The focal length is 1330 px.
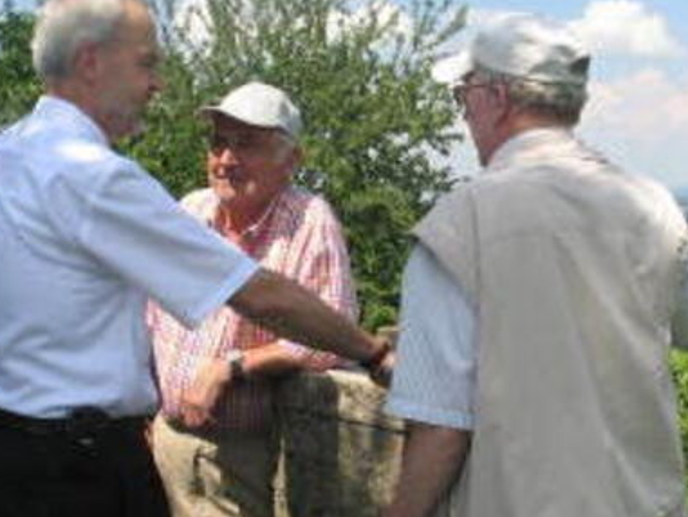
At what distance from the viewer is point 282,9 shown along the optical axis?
2647 cm

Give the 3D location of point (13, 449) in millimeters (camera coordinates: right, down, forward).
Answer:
(-573, 331, 2369)

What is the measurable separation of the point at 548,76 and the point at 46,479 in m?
1.11

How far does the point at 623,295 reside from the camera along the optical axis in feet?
7.21

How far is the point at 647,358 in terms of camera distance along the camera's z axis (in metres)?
2.23

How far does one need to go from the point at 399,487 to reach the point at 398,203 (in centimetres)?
2195

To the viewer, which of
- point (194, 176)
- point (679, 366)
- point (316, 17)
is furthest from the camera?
point (316, 17)

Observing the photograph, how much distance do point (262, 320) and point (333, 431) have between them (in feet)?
1.97

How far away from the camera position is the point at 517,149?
225 centimetres

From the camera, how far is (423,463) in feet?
7.30

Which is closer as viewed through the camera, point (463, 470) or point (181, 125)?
point (463, 470)

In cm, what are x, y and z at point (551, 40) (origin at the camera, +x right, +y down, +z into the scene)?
(35, -37, 225)

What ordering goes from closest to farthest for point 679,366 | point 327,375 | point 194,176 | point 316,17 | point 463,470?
point 463,470
point 327,375
point 679,366
point 194,176
point 316,17

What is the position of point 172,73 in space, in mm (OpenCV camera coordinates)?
(-3215, -3480, 25284)

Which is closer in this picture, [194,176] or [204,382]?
[204,382]

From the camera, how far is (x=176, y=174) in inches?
876

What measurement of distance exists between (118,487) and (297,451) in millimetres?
672

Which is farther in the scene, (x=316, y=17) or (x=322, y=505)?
(x=316, y=17)

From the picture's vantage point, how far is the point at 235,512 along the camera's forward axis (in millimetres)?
3042

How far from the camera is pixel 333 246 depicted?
3.08 metres

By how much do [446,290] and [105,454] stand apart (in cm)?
67

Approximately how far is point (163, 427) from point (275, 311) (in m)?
0.94

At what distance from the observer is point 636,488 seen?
2229 millimetres
